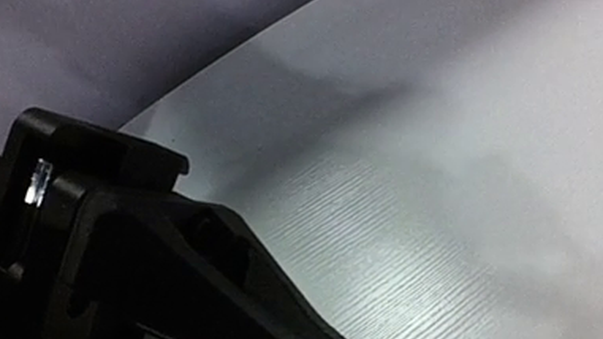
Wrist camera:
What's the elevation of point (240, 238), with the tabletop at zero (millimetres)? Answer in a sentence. It's 258 mm up.
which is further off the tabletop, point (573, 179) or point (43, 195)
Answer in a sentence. It's point (43, 195).
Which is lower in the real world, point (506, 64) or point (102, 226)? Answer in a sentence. It's point (506, 64).
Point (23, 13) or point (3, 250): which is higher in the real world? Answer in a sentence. Point (3, 250) is higher.
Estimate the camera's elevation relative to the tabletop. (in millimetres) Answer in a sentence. The camera is at 367 mm.
